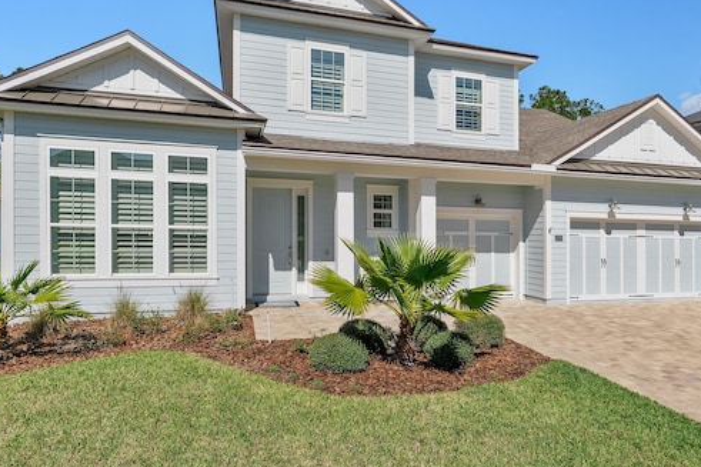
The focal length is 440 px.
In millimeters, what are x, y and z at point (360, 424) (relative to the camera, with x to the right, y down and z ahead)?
(105, 1911, 4377)

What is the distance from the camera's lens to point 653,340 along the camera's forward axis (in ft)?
26.0

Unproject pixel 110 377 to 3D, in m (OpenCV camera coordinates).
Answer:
(-2.91, 1.75, 5.46)

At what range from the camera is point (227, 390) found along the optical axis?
5.15m

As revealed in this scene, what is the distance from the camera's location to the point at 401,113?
11854mm

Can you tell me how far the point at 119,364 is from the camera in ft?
19.4

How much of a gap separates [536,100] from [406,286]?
3662 cm

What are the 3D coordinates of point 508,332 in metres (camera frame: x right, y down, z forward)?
(3.10, 1.92, 8.41)

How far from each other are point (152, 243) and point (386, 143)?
6252 mm

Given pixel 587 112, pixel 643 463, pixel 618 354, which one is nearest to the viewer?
pixel 643 463

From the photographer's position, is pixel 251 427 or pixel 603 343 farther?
pixel 603 343

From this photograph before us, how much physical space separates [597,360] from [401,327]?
325 cm

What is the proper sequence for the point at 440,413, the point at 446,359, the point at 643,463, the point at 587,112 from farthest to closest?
the point at 587,112, the point at 446,359, the point at 440,413, the point at 643,463

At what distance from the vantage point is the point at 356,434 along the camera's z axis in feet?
13.7

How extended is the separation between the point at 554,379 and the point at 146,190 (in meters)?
8.02

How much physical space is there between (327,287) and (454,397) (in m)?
2.00

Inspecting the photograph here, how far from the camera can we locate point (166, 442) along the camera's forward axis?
4059mm

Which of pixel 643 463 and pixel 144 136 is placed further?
pixel 144 136

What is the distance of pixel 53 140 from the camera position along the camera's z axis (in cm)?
855

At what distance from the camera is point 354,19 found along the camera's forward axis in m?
11.2

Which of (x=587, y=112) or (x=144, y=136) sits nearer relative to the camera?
(x=144, y=136)

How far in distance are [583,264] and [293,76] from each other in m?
9.41

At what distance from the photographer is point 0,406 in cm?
472
